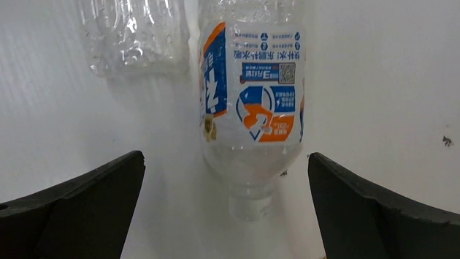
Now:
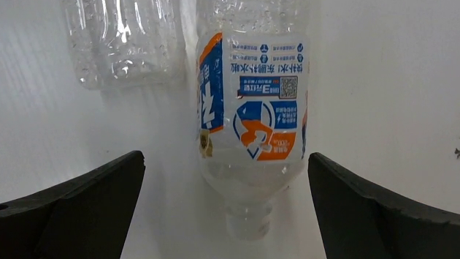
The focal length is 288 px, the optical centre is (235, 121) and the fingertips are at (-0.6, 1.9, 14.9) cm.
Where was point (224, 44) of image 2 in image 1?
[227, 32]
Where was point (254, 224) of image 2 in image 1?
[255, 205]
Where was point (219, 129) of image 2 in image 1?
[222, 113]
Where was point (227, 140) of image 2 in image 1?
[230, 123]
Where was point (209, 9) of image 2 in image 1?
[213, 1]
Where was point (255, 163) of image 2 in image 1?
[257, 145]
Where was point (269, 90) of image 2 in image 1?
[269, 75]
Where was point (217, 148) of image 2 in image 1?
[221, 131]
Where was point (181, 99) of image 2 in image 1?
[183, 90]
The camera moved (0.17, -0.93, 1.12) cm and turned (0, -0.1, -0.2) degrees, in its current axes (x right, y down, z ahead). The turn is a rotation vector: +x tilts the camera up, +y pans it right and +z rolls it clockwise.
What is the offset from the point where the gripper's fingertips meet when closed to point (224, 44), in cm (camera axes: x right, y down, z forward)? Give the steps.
In image 1: (227, 32)
Lens distortion: small
Corrected for the turn = (227, 32) rotated by (0, 0.1, 0.2) degrees = (228, 32)
Shift in y = 32 - 44 = -12 px
Pixels from centre = 32 - 121 = -89 px
Depth = (focal length * move down - pixels from centre * move ahead) / shift = (288 * (-0.93) - (-89) * 1.12) / (-12) = (-267.84 - (-99.68)) / (-12) = -168.16 / (-12) = 14.0 cm
Right of the camera = (x - centre x) * depth / focal length = (224 - 235) * 14.0 / 288 = -0.5 cm
Down from the camera = (y - centre y) * depth / focal length = (44 - 121) * 14.0 / 288 = -3.7 cm
Offset = (right, down, depth) - fingertips = (-0.5, -3.7, 14.0) - (-0.6, 1.9, 14.9) = (0.1, -5.6, -0.9) cm
Would closing now pinch that exact spot? no
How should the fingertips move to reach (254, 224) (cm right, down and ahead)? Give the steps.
In image 1: (255, 205)
Lens distortion: small
Corrected for the turn = (255, 205) rotated by (0, 0.1, 0.2) degrees = (255, 205)
Shift in y = 205 - 224 = -19 px
Pixels from centre = 205 - 121 = 84 px
Depth = (focal length * move down - pixels from centre * move ahead) / shift = (288 * (-0.93) - 84 * 1.12) / (-19) = (-267.84 - 94.08) / (-19) = -361.92 / (-19) = 19.0 cm
Right of the camera = (x - centre x) * depth / focal length = (254 - 235) * 19.0 / 288 = 1.3 cm
Down from the camera = (y - centre y) * depth / focal length = (224 - 121) * 19.0 / 288 = 6.8 cm
Offset = (right, down, depth) - fingertips = (1.3, 6.8, 19.0) - (-0.6, 1.9, 14.9) = (1.9, 4.9, 4.1) cm
Would closing now pinch that exact spot? no
